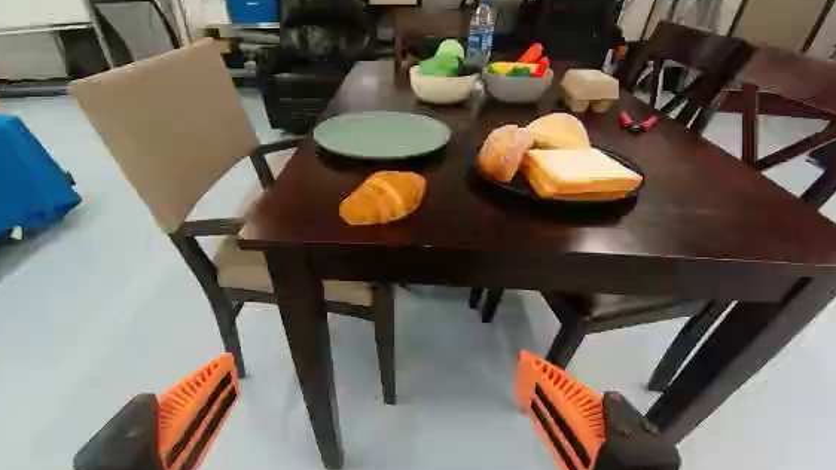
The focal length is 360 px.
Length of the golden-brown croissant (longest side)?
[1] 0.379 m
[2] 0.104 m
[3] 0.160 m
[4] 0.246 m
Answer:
[2]
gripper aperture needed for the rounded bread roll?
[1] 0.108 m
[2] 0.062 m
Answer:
[2]
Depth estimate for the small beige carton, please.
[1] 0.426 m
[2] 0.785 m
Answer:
[2]
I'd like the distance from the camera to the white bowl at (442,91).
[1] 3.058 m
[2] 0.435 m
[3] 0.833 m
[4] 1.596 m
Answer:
[3]
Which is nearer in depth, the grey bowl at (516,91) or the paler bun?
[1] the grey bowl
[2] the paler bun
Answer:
[2]
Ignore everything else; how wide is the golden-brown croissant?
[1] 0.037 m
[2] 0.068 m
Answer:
[2]
